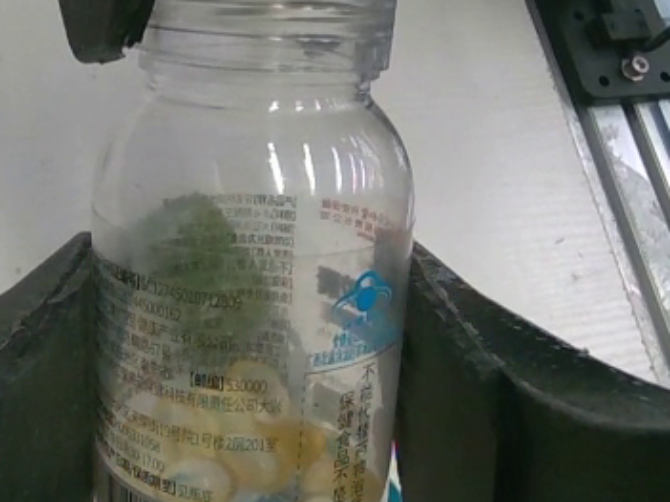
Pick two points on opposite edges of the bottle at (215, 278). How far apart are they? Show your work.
Actual size ≈ 4.5 cm
Opposite edges: (98, 278), (405, 278)
Apparent size = 405 − 98 = 307 px
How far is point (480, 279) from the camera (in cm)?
33.5
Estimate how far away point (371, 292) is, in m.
0.103
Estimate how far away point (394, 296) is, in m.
0.108
